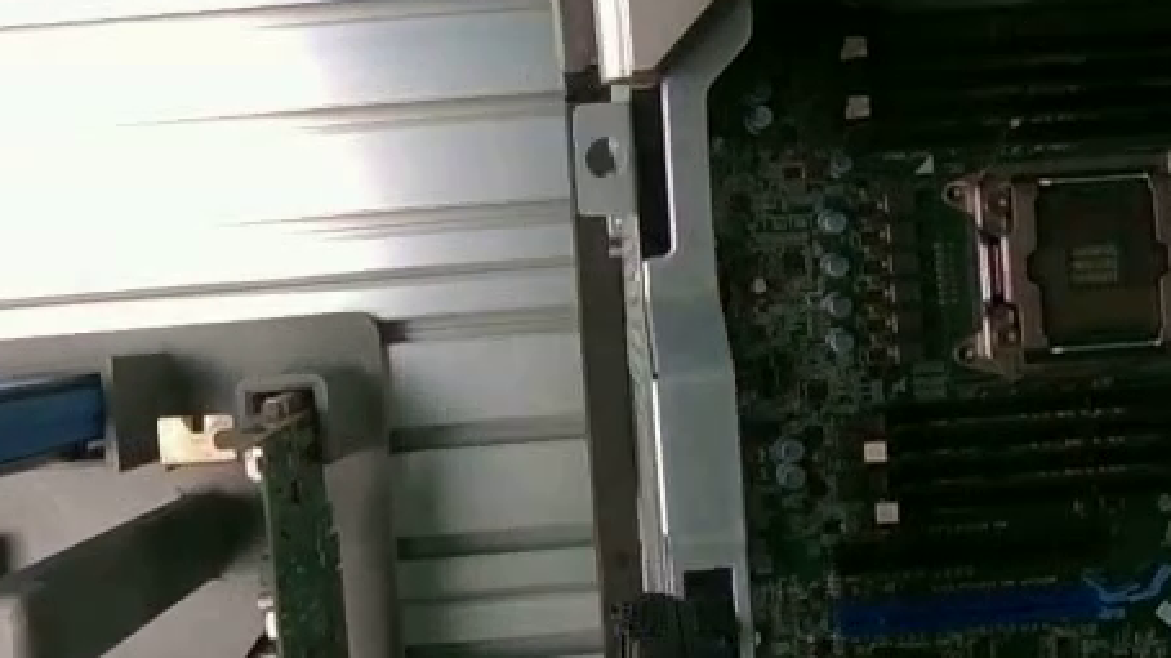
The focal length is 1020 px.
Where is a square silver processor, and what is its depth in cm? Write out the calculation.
Position in the image: (1089, 246)
Opposite edges: (1082, 158), (1095, 359)
Span in the image = sqrt((1095 - 1082)^2 + (359 - 158)^2) = 201 px
Actual span: about 7.0 cm
Distance = focal length * actual span / span in the image = 1020 * 7.0 / 201 = 35.5 cm
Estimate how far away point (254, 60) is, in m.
0.374
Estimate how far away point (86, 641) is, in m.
0.256
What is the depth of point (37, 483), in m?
0.362
